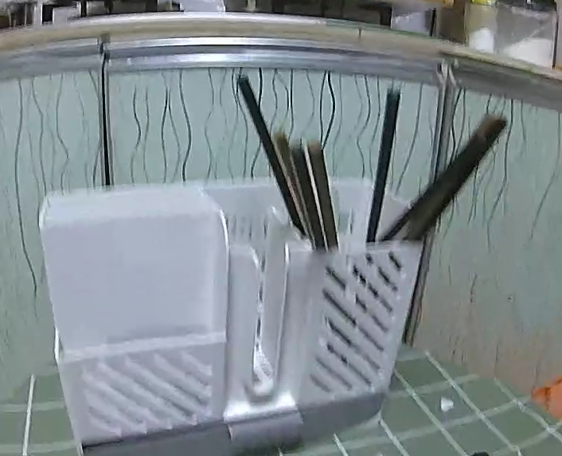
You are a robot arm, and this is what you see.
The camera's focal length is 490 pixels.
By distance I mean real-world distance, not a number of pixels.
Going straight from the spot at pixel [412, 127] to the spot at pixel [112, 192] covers forty-six centimetres.
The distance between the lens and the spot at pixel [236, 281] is twenty-nine centimetres.
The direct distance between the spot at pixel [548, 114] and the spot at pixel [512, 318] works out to thirty-four centimetres.
